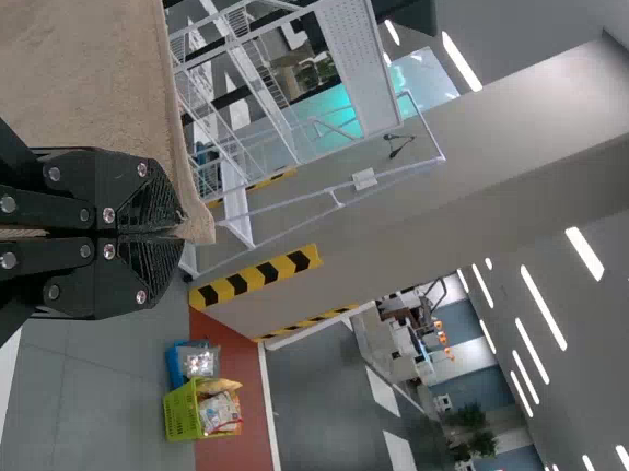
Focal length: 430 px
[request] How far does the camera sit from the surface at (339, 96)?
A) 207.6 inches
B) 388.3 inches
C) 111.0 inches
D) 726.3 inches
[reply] C
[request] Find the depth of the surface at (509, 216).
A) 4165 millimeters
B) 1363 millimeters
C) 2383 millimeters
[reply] C
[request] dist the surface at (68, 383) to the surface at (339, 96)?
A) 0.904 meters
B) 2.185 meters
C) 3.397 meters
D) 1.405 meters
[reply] B
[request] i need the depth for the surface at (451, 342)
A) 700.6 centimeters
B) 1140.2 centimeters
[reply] B
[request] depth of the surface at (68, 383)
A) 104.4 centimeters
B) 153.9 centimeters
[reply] B
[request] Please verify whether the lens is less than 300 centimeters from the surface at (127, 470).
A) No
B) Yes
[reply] B
